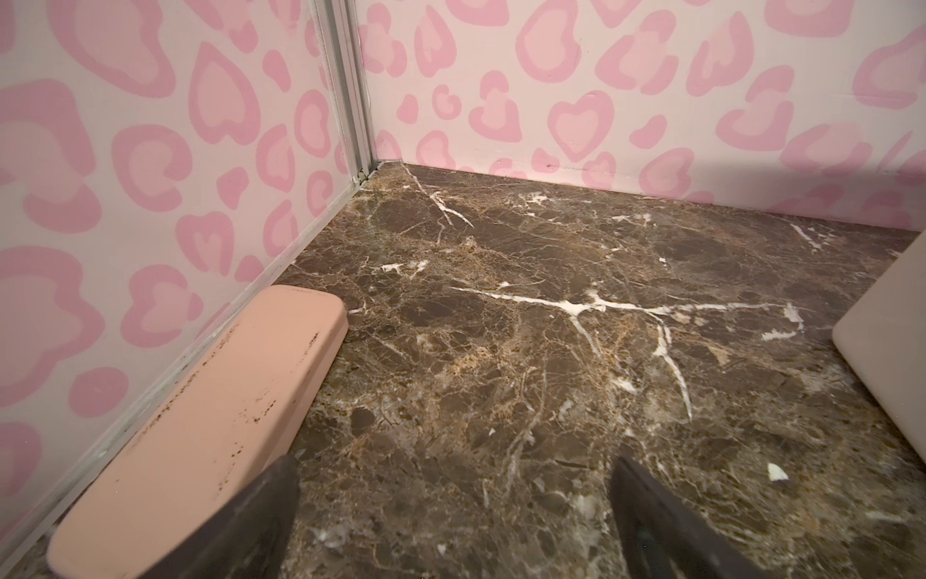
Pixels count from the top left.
From the end effector fingertips to the pink case located at column 200, row 440 it is 0.15 m.
